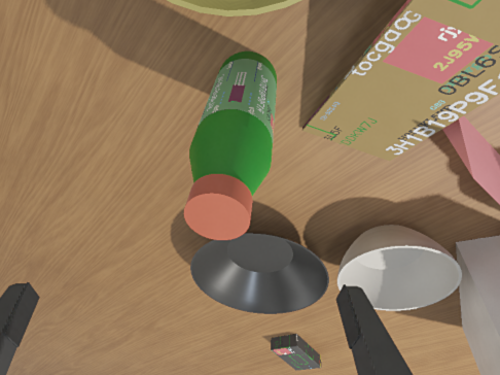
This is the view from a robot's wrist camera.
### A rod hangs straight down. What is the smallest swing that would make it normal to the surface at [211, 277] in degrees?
46 deg.

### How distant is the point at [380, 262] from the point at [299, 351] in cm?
22.8 cm.

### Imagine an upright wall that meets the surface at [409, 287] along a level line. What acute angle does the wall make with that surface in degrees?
25 deg.

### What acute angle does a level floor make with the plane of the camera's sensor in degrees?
41 deg.

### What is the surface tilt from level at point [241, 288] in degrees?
44 deg.

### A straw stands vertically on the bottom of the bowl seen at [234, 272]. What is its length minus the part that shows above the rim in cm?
3.5 cm.

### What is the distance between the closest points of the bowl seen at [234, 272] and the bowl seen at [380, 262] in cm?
0.9 cm.

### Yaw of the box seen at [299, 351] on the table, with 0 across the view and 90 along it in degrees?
56 deg.

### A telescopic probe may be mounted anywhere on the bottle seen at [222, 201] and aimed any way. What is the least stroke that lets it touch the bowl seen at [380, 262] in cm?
15.3 cm.

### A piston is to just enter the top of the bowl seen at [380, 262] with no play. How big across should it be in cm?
10.2 cm.

